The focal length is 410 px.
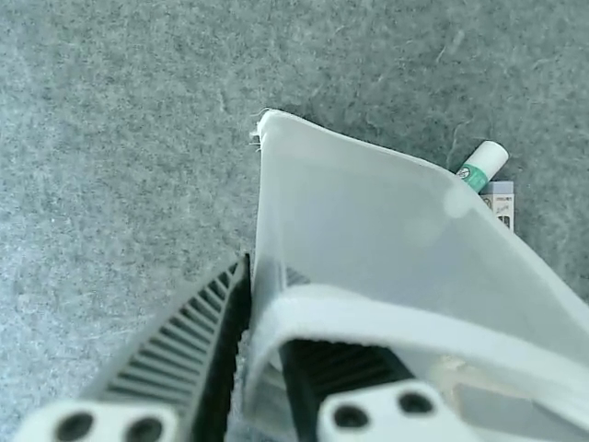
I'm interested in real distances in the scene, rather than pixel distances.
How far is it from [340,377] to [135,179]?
0.236 metres

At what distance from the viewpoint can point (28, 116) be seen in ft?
0.904

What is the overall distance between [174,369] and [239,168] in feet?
0.691

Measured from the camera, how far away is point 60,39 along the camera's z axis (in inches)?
10.88

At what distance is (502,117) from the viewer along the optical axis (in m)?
0.299

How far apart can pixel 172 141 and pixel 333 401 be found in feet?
0.799

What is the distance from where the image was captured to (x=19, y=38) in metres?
0.273

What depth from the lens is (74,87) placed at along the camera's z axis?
0.914ft

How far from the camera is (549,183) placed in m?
0.302

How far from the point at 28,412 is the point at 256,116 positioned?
0.817 ft

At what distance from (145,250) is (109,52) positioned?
13.6cm

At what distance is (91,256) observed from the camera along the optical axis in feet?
0.913

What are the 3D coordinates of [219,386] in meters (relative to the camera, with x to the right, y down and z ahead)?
(-0.016, 0.036, 0.091)

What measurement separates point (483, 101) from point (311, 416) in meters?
0.284

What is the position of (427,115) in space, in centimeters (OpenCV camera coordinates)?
(9.4, -7.6, 29.5)

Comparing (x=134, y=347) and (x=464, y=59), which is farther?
(x=464, y=59)

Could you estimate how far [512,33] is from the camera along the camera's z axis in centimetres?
30.1

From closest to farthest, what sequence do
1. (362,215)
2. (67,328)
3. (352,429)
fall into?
(352,429) → (362,215) → (67,328)

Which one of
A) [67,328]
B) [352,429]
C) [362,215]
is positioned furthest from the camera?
[67,328]

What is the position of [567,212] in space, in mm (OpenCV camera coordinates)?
(199, -8, 305)

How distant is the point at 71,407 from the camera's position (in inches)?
2.85

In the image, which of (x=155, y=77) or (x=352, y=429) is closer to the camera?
(x=352, y=429)

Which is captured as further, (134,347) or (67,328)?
(67,328)
